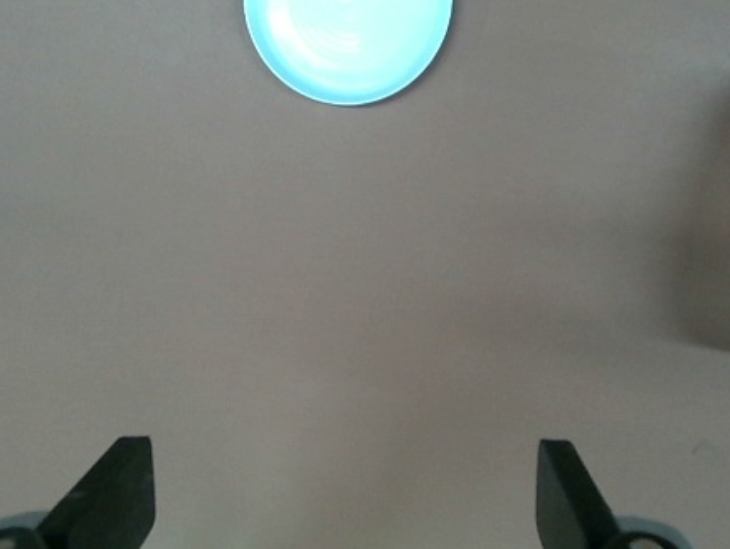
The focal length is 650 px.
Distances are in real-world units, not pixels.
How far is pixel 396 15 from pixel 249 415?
1.371 ft

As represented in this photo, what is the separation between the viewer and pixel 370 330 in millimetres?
649

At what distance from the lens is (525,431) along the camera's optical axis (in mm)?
659

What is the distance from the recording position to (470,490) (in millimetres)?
681

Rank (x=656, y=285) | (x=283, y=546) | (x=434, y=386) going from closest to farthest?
(x=656, y=285) → (x=434, y=386) → (x=283, y=546)

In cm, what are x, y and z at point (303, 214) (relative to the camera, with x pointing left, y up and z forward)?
(5.9, 5.8, 62.7)

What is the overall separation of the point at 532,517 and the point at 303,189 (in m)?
0.408

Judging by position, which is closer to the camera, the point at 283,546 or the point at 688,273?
the point at 688,273

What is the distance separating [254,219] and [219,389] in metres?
0.182

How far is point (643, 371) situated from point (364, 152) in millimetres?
343

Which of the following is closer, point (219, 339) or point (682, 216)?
point (682, 216)

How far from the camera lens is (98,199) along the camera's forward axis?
643 millimetres

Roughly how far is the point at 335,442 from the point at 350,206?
244mm

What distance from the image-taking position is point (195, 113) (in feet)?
2.011

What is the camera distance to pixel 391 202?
61.6 cm

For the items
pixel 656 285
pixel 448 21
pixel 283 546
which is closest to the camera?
pixel 448 21

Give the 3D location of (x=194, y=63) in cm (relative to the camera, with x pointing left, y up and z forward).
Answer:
(16.0, 19.8, 60.1)

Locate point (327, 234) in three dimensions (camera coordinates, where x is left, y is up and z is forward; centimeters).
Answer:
(3.6, 3.9, 62.9)

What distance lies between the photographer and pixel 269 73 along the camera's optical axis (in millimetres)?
597

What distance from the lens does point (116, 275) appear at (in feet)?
2.167

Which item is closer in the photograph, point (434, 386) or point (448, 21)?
point (448, 21)

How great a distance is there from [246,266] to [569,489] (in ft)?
1.779

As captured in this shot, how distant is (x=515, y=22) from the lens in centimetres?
56.5
